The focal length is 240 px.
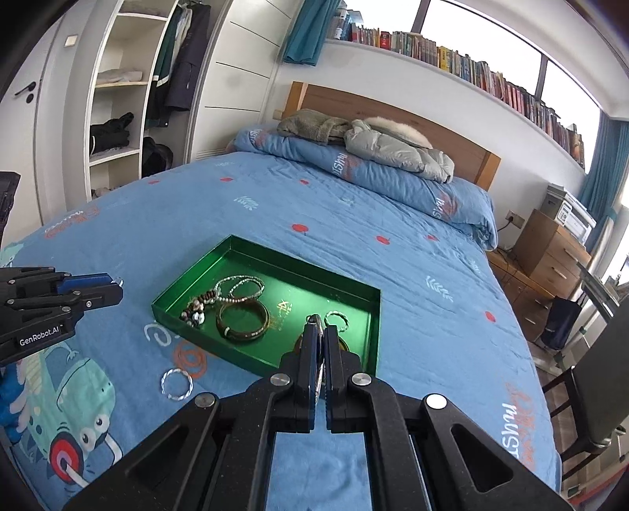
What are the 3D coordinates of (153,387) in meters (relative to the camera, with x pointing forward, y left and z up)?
(0.204, 0.191, -0.136)

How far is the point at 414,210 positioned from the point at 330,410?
1.173 meters

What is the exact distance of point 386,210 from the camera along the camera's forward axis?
3.079ft

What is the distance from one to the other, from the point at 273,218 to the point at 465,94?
5.270ft

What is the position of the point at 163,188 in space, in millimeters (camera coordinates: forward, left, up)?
(607, 484, 246)

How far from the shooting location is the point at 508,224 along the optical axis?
1.406 m

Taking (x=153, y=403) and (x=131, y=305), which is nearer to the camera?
(x=153, y=403)

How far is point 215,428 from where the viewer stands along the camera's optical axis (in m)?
0.057

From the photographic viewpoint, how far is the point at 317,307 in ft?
1.274

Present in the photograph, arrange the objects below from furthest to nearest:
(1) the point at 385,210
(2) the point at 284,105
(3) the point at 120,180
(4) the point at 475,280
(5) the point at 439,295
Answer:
1. (2) the point at 284,105
2. (3) the point at 120,180
3. (1) the point at 385,210
4. (4) the point at 475,280
5. (5) the point at 439,295

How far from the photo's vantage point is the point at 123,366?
0.205 m

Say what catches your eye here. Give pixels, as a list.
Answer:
- grey chair [597,377]
- twisted silver bangle [177,383]
- tray [173,312]

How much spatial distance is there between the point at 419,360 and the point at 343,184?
93.9 cm

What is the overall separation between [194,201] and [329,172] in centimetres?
77.2

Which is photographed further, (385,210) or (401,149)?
(401,149)

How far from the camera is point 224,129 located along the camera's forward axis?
4.421 feet

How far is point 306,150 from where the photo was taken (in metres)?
1.151

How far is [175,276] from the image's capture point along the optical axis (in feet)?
1.143
